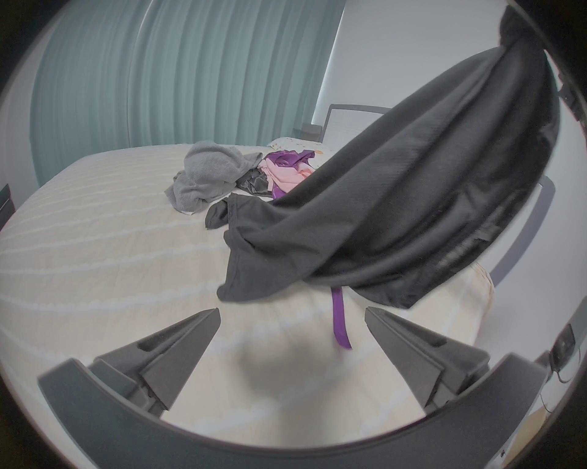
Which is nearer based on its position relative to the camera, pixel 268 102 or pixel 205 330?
pixel 205 330

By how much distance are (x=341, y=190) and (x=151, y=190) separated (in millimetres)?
467

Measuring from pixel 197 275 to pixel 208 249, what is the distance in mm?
53

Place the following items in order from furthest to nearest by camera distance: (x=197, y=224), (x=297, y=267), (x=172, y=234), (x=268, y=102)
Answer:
(x=268, y=102)
(x=197, y=224)
(x=172, y=234)
(x=297, y=267)

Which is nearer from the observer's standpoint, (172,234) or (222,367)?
(222,367)

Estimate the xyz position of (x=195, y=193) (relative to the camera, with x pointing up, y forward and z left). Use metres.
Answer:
(0.082, 0.283, 0.196)

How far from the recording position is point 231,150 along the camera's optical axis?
0.37m

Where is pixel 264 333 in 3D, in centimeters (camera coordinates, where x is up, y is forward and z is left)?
(-11.2, 16.0, 3.2)

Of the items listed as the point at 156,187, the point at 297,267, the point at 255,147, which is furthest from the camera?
the point at 255,147

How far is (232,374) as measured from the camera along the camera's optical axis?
0.384 ft

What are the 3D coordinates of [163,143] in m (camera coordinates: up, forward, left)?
(0.806, 1.037, 1.148)

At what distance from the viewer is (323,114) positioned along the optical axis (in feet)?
3.96

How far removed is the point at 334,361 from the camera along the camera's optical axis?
14.5 centimetres

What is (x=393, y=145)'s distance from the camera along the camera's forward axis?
5.01 inches

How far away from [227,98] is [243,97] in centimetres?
14.0

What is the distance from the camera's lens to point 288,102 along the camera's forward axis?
4.034ft

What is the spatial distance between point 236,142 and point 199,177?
1300 millimetres

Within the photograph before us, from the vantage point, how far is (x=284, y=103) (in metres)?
1.23

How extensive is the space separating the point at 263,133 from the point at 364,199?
1567 mm

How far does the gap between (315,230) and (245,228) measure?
0.388 ft

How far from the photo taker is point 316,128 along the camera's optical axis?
127.0 centimetres

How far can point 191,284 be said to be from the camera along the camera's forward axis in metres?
0.18
